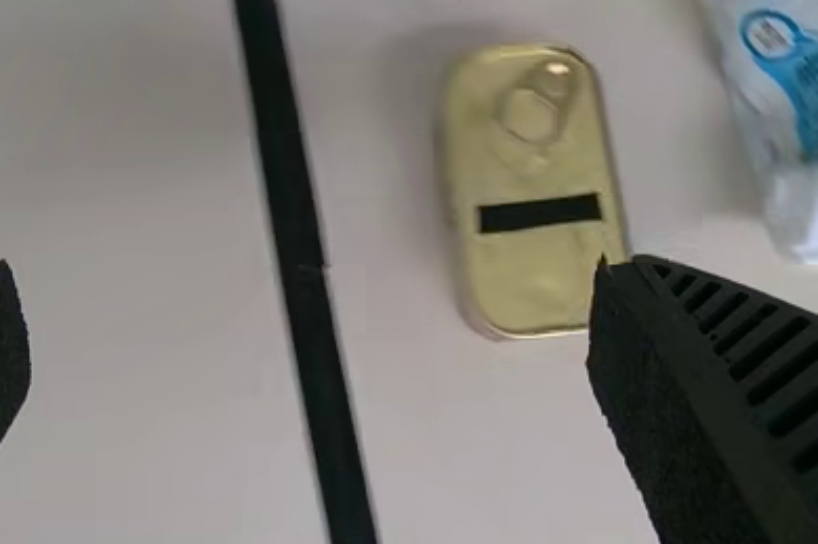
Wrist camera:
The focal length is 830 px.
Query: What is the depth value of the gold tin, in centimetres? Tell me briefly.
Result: About 28.3 cm from the camera.
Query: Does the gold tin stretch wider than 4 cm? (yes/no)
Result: Yes.
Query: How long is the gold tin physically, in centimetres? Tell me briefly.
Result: Best guess, 10.1 cm.
